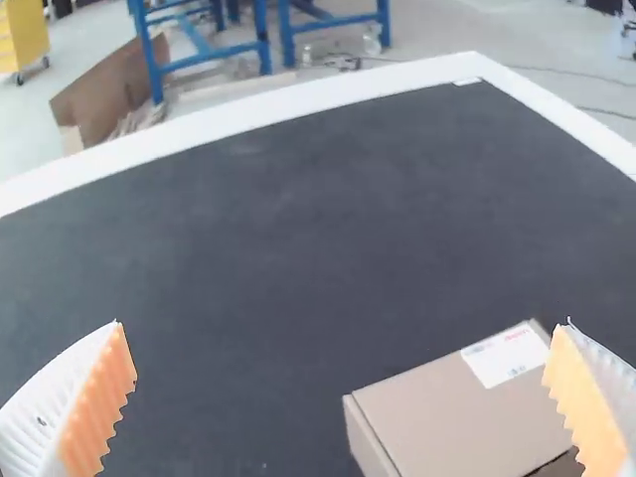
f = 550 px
farther item, the surface at <582, 249> vs the surface at <134, 396>	the surface at <582, 249>
depth order the surface at <277, 161> vs the surface at <58, 23> - farther	the surface at <58, 23>
the surface at <23, 288> or the surface at <438, 179> farther away	the surface at <438, 179>
distance from the surface at <277, 161> to the surface at <438, 179>	0.252 meters
the surface at <291, 164> depth from viewpoint	0.838 meters
Euclidean distance the surface at <23, 288> to the surface at <58, 23>	6.662 meters
